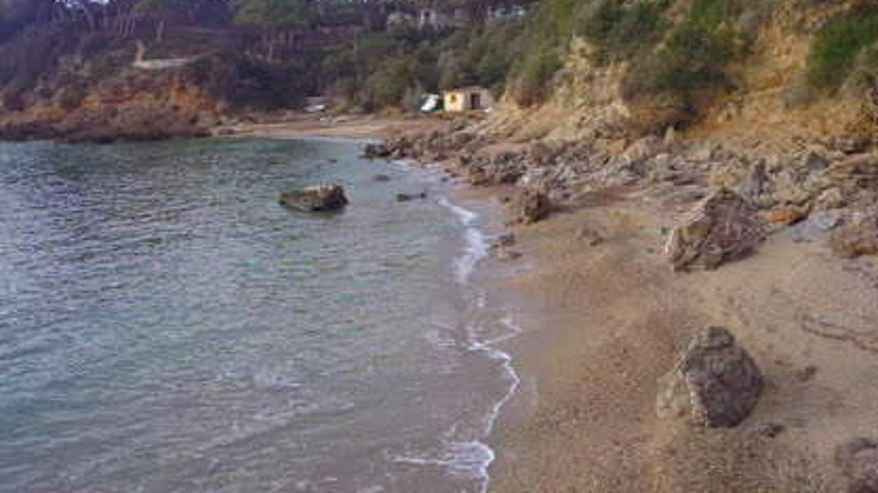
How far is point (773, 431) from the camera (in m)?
8.867
